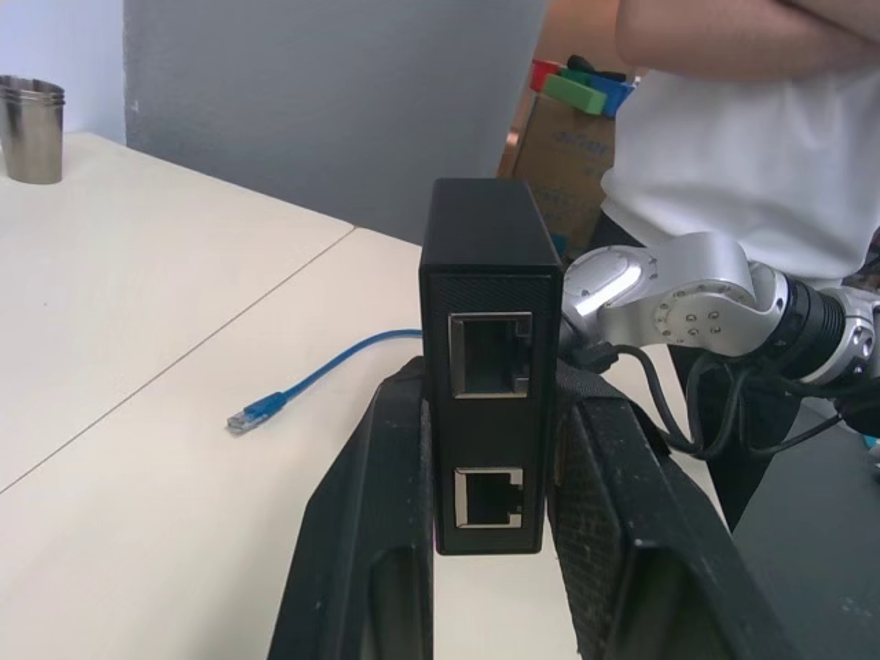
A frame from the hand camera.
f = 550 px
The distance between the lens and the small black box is 2.9 in.
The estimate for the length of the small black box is 2.8 in.
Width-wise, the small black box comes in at 0.7 in.
